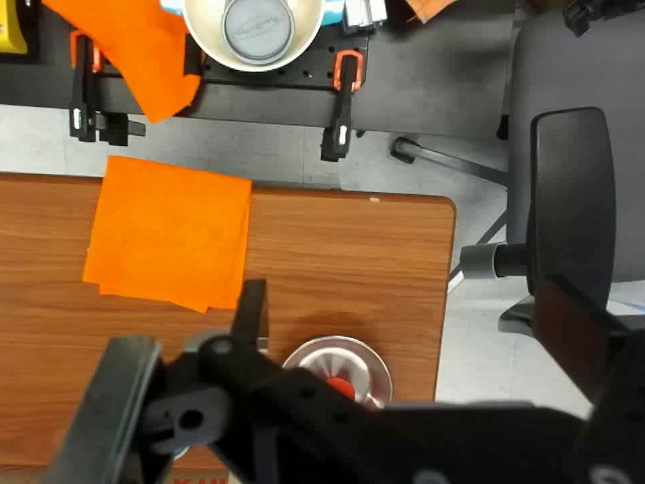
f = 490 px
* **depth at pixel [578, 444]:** 7.9 centimetres.
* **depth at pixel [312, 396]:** 8.9 centimetres.
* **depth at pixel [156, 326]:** 56.2 centimetres.
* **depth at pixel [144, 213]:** 53.7 centimetres.
